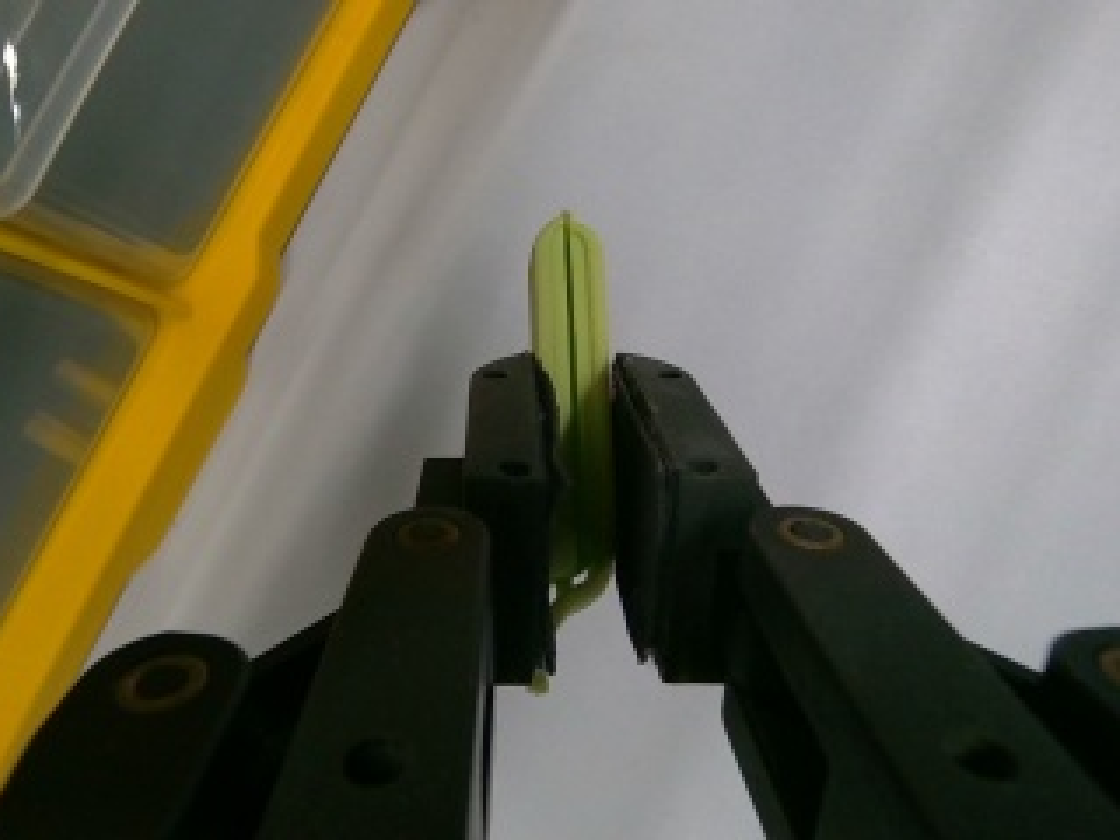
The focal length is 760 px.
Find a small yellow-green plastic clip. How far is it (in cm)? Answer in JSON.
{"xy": [568, 278], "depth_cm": 9.8}
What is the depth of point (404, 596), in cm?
6.5
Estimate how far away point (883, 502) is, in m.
0.18
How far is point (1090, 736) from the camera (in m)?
0.06
